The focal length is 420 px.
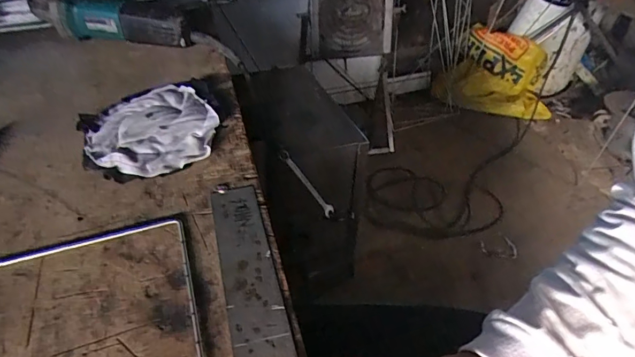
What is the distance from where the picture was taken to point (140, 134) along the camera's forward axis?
479 millimetres

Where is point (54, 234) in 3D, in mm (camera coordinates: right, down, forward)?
(-247, 53, 390)

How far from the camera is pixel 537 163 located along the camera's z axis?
5.581 feet

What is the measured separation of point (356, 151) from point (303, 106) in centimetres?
14.6

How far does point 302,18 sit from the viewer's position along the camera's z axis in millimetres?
1561

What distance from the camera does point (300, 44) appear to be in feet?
5.457

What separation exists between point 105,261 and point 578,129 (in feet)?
6.662

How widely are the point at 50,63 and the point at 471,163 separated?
1.461 meters

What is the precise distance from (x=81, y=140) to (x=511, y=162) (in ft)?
5.281

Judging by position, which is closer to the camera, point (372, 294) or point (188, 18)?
point (188, 18)

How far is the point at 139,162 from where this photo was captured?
449 mm

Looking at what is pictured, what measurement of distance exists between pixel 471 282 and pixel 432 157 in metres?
0.612

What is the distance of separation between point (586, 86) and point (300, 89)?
75.82 inches

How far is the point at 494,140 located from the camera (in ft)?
5.942

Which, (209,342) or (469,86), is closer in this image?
(209,342)

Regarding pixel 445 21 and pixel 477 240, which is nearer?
pixel 477 240

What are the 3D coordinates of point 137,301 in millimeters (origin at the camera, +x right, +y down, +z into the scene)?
(-146, 100, 339)

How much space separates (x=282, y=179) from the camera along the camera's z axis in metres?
0.671

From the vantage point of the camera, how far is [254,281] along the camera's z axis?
352 mm

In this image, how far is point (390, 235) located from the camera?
4.541ft

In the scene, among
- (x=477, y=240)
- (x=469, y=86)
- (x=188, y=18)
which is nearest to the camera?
(x=188, y=18)

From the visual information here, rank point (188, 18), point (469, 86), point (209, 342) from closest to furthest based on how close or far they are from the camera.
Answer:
1. point (209, 342)
2. point (188, 18)
3. point (469, 86)

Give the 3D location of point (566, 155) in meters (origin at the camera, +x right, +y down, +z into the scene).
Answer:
(1.011, -0.092, 1.741)
